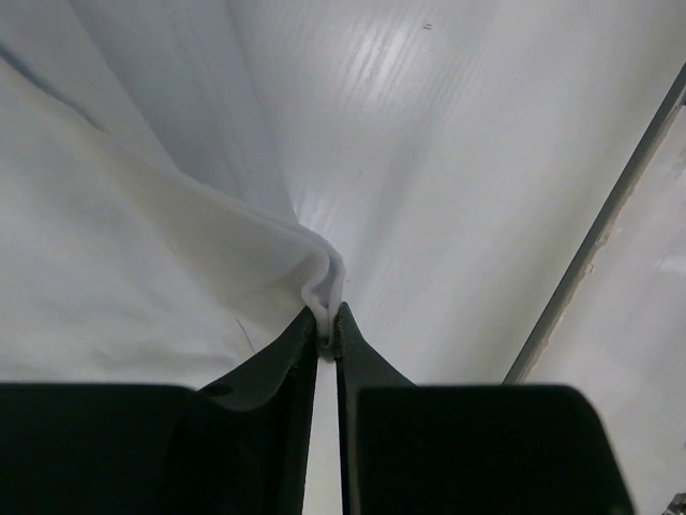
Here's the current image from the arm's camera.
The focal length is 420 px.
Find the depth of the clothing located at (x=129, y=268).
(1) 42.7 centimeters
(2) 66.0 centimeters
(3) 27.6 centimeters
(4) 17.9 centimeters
4

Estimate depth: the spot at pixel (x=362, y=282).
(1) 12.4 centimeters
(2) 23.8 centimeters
2

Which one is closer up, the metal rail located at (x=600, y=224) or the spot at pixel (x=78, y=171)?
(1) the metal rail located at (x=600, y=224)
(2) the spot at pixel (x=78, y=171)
2

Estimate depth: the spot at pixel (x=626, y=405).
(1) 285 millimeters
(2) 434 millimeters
2

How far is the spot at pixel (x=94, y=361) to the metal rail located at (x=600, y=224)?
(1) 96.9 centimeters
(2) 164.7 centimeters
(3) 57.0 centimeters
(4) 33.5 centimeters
4

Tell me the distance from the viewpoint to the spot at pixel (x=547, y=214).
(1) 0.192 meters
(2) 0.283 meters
2

